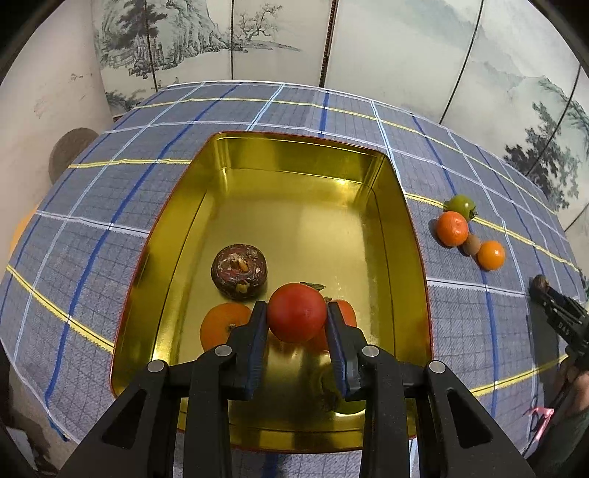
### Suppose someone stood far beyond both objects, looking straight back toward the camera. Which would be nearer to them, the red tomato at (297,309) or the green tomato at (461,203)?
The green tomato

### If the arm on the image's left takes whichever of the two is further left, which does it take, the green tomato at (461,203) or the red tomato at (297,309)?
The red tomato

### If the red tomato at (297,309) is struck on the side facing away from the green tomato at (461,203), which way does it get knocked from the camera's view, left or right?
Right

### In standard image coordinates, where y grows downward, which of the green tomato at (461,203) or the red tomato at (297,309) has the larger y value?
The red tomato

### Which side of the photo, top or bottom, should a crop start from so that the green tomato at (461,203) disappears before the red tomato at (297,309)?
Top

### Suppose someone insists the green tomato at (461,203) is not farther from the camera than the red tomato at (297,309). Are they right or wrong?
Wrong

